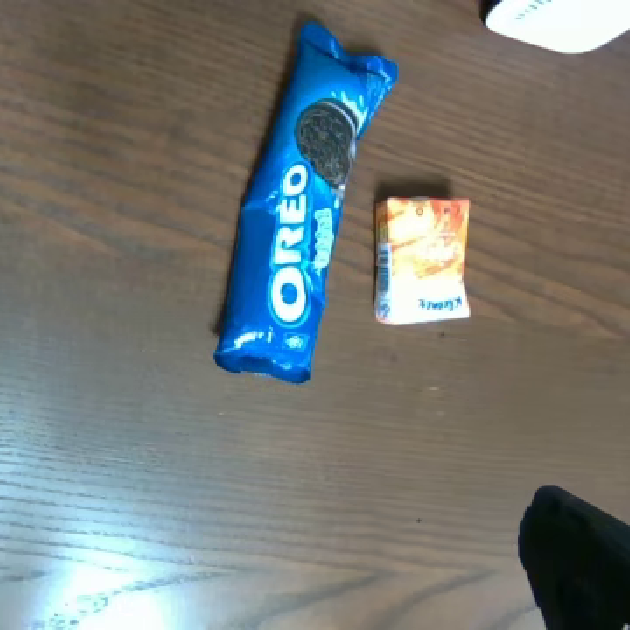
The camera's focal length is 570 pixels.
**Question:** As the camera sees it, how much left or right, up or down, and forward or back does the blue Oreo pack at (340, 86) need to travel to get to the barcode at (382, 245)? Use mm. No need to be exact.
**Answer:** right 29, down 84, forward 28

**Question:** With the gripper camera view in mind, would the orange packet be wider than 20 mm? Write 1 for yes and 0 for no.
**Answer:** 1

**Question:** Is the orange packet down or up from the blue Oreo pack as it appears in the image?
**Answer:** down

